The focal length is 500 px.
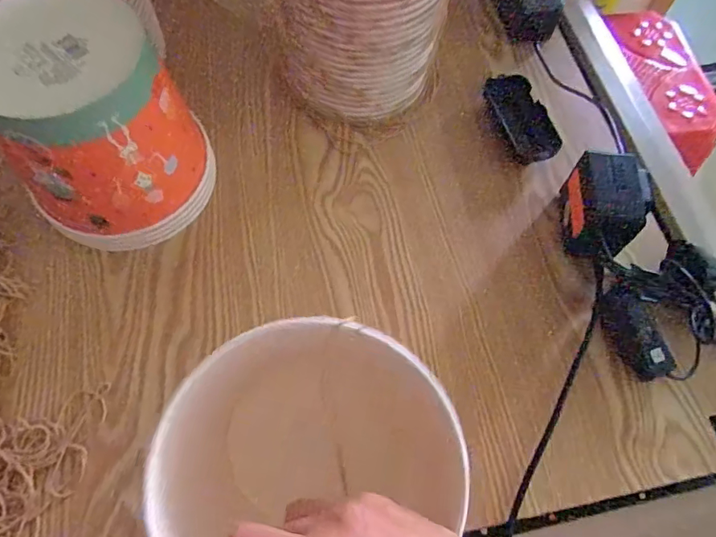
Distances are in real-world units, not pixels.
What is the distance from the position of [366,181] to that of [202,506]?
1.118ft

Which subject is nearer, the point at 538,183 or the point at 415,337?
the point at 415,337

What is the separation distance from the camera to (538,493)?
390 millimetres

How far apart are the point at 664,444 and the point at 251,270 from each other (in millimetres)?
381

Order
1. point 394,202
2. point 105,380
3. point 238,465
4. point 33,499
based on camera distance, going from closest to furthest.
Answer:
point 238,465 → point 33,499 → point 105,380 → point 394,202

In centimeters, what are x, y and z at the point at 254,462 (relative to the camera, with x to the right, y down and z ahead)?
(-5.4, 10.2, 26.3)

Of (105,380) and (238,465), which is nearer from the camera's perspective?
(238,465)

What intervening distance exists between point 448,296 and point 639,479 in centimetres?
21.0

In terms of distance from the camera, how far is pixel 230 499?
0.846 ft

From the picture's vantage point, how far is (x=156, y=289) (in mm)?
447

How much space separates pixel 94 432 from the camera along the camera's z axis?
39.8 centimetres

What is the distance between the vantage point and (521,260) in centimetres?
47.9

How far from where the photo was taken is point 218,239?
470mm

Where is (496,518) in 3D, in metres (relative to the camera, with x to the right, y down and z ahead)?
(0.105, 0.189, 0.379)

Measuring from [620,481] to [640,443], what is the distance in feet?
0.120

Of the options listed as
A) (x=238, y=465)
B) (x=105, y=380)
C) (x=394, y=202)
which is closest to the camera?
(x=238, y=465)

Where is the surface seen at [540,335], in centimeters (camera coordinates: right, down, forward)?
(16.4, 6.0, 45.0)

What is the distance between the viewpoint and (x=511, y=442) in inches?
15.93

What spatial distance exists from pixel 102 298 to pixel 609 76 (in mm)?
615

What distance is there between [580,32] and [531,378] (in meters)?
0.481

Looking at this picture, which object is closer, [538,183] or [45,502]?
[45,502]

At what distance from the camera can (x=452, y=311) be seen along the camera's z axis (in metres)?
0.456

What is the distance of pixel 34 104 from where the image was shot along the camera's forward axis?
1.099ft
